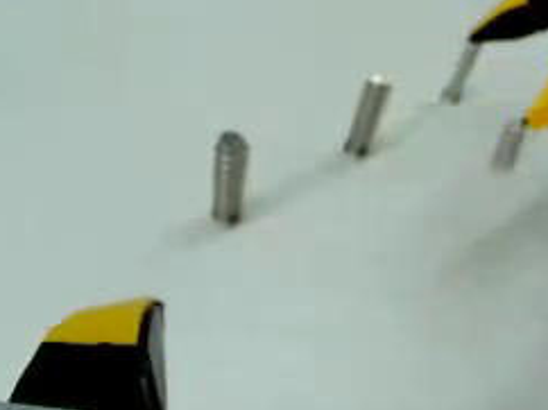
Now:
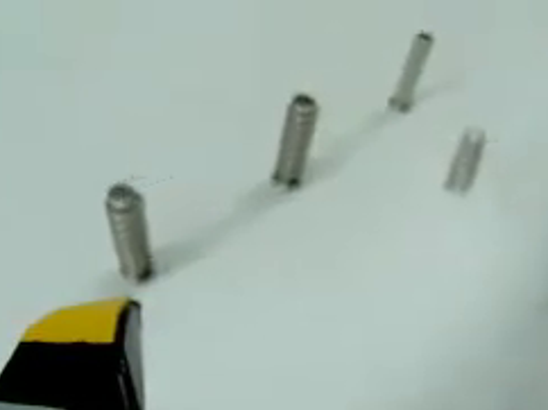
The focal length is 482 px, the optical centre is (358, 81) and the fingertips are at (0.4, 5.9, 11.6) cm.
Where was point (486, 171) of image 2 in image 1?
[528, 154]
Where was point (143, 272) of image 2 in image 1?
[232, 217]
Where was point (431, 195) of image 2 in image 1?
[481, 174]
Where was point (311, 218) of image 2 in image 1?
[375, 187]
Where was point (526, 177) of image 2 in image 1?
out of view
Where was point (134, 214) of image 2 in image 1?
[238, 159]
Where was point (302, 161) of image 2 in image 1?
[371, 134]
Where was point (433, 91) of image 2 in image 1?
[481, 87]
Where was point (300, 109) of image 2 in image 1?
[374, 87]
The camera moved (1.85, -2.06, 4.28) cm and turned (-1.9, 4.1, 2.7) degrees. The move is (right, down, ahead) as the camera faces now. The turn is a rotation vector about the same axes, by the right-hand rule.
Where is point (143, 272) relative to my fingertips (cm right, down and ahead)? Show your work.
Same point in image 1: (232, 217)
Lens distortion: too large to triangulate
Depth by eye ≈ 18.9 cm
Right of the camera ≈ -9.7 cm
Down from the camera ≈ 8.6 cm
From the fingertips = (right, down, depth) - fingertips = (-9.7, 8.6, 18.9) - (0.4, 5.9, 11.6) = (-10.1, 2.7, 7.3) cm
Between the fingers? no
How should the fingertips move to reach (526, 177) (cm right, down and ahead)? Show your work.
Same point in image 1: out of view, so can't triangulate
Depth by eye ≈ 31.1 cm
Right of the camera ≈ 11.5 cm
Down from the camera ≈ 6.6 cm
From the fingertips = (right, down, depth) - fingertips = (11.5, 6.6, 31.1) - (0.4, 5.9, 11.6) = (11.1, 0.7, 19.5) cm
Between the fingers? no
